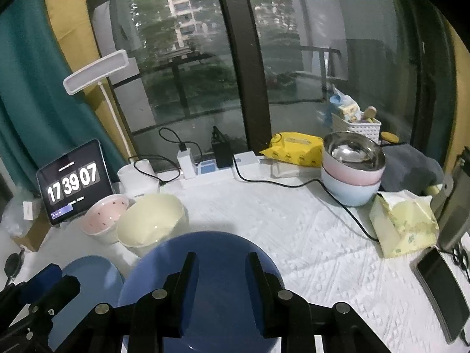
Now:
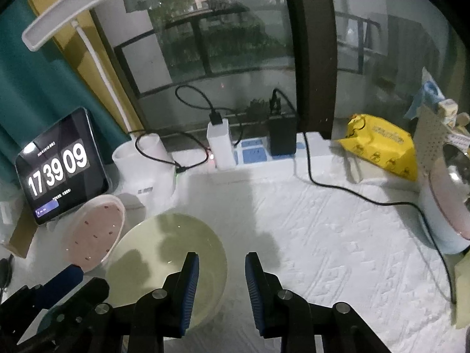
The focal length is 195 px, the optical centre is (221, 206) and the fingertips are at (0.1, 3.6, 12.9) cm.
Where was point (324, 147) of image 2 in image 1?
[255, 159]
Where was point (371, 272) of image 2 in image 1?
[285, 223]
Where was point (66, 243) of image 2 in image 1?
[81, 226]
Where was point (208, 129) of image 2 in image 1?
[178, 154]
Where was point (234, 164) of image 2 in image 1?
[195, 175]
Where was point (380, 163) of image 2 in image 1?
[293, 161]
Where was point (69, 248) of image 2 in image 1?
[85, 229]
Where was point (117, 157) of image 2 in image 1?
[120, 173]
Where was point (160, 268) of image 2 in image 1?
[149, 230]
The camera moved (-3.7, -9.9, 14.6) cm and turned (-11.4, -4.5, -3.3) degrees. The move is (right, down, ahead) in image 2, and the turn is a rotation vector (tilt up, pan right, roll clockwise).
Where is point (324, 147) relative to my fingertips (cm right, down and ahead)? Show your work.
Match in image 1: (255, 159)
Lens distortion: too large to triangulate
Estimated depth ≈ 25.7 cm
Right of the camera ≈ 15.6 cm
Down from the camera ≈ -8.9 cm
From the fingertips = (right, down, depth) - fingertips = (15.6, -8.9, 25.7) - (0.1, 3.6, 12.9) = (15.5, -12.5, 12.8) cm
Would closing now pinch that exact spot? no
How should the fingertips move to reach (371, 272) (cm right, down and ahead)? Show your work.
Match in image 1: (285, 223)
Lens distortion: too large to triangulate
Estimated depth ≈ 15.9 cm
Right of the camera ≈ 16.6 cm
Down from the camera ≈ 7.3 cm
From the fingertips = (right, down, depth) - fingertips = (16.6, 7.3, 15.9) - (0.1, 3.6, 12.9) = (16.5, 3.7, 3.0) cm
Would closing now pinch that exact spot? no
